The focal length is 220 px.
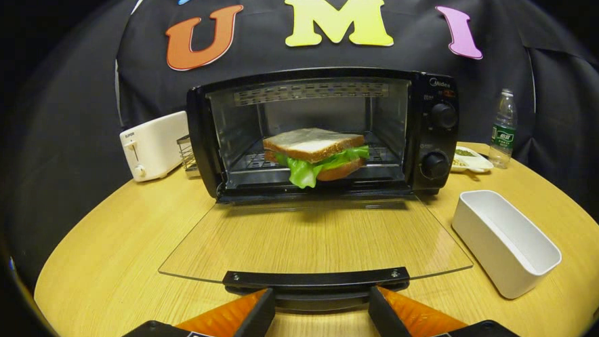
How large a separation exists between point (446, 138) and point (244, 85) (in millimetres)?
235

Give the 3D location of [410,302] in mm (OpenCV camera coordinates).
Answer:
(64, 87, 91)

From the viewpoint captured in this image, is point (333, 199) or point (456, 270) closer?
point (456, 270)

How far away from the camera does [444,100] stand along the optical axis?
19.2 cm

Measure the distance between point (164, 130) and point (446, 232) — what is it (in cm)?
58.9

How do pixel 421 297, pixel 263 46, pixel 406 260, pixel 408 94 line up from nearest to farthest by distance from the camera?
pixel 421 297
pixel 406 260
pixel 408 94
pixel 263 46

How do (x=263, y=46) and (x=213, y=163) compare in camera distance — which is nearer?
(x=213, y=163)

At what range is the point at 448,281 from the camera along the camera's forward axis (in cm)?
12.6

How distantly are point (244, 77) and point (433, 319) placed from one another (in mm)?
276

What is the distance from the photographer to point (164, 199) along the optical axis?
34.6cm

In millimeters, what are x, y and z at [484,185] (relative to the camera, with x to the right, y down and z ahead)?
(313, 18, 271)

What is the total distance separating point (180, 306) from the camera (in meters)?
0.134

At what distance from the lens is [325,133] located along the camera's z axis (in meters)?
0.286

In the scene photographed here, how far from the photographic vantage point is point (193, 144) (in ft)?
0.819

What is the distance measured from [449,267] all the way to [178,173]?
0.547 meters

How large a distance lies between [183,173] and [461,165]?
1.909 ft

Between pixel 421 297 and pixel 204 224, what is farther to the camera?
pixel 204 224

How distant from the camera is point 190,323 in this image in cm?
7.3

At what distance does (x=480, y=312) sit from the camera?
0.085 metres

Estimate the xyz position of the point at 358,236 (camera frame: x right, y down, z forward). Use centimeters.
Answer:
(6.1, 7.8, 20.6)

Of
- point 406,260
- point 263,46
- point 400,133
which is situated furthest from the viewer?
point 263,46

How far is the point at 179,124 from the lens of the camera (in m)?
0.518

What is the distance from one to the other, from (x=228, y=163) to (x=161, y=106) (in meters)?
0.572
